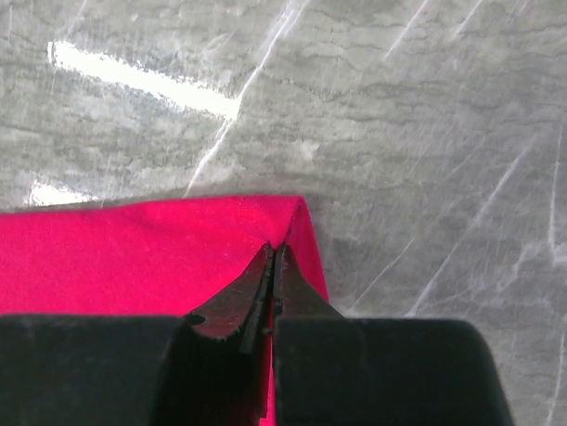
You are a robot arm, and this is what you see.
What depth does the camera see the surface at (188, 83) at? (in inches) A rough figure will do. Somewhere near 6 inches.
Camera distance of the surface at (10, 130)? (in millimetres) 167 millimetres, roughly.
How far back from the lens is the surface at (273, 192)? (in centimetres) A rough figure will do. Roughly 16 centimetres from the viewpoint.
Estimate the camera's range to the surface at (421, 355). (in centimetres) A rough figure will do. About 3 centimetres.
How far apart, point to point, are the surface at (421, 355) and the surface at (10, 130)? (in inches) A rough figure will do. roughly 8 inches
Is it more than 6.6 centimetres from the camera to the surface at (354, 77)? yes
